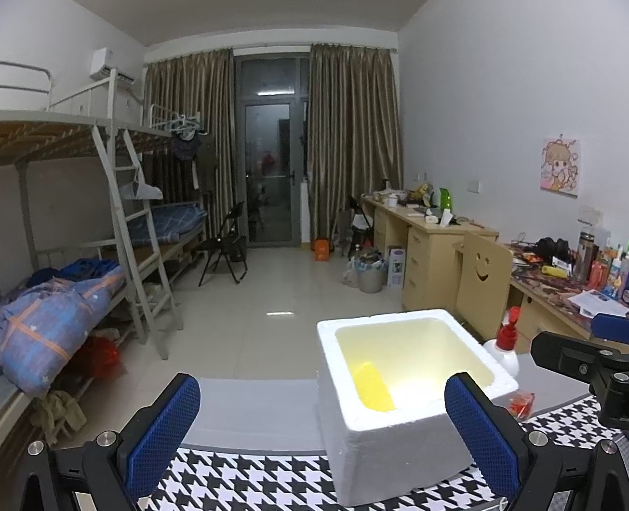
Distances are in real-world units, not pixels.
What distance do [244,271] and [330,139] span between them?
1.89m

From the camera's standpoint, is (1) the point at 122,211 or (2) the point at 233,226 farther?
(2) the point at 233,226

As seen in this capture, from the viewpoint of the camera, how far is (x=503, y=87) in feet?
4.88

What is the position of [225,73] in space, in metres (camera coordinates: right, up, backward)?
(-1.116, 2.333, -3.136)

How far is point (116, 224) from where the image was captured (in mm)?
1509

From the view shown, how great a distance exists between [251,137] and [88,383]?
3.30 metres

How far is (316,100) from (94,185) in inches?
106.70

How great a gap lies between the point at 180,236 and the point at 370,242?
77.87 inches

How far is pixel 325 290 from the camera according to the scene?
8.661 feet

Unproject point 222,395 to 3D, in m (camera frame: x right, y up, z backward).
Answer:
(-0.152, -0.225, -0.432)

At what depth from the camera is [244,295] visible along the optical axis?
8.436 feet

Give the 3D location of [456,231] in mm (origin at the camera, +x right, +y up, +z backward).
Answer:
(884, 170, -1712)

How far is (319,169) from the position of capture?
140.62 inches

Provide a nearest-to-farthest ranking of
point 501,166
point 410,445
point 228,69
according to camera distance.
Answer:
point 410,445 → point 501,166 → point 228,69

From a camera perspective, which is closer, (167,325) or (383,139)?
(167,325)

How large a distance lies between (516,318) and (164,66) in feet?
14.42

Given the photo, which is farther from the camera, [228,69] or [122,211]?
[228,69]

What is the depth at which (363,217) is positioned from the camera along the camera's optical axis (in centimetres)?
314.9

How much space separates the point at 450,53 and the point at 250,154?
265.6cm

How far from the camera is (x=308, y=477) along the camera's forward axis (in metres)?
0.29

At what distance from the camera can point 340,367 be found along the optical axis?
0.884 feet

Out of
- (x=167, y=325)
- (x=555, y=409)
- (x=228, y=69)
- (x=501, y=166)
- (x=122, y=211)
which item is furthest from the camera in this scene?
(x=228, y=69)

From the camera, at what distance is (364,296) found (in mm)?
2528
